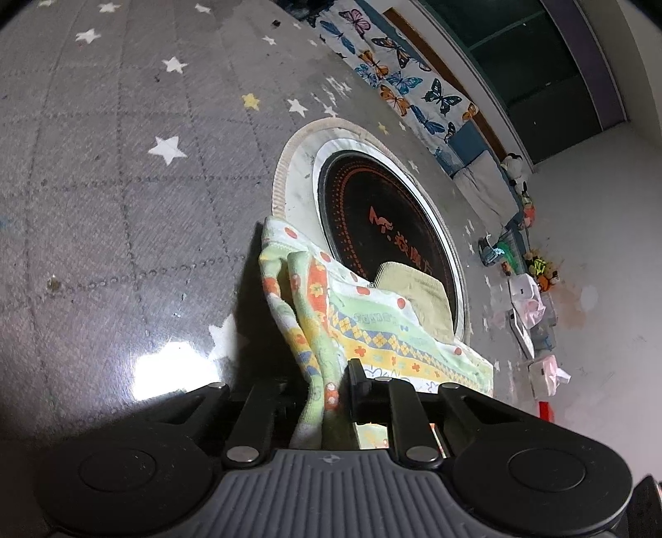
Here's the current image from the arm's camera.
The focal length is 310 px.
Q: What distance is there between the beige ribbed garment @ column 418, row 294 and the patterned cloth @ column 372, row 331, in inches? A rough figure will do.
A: Roughly 4 in
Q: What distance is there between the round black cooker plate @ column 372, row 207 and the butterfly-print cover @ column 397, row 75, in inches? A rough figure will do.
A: Roughly 67 in
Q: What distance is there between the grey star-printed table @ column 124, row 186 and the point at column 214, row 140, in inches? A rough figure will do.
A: Roughly 3 in
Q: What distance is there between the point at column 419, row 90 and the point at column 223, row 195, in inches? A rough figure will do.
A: Roughly 74 in
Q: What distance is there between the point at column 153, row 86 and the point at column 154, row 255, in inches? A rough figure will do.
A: Roughly 5 in
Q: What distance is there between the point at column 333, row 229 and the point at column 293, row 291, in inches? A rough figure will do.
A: Roughly 4 in
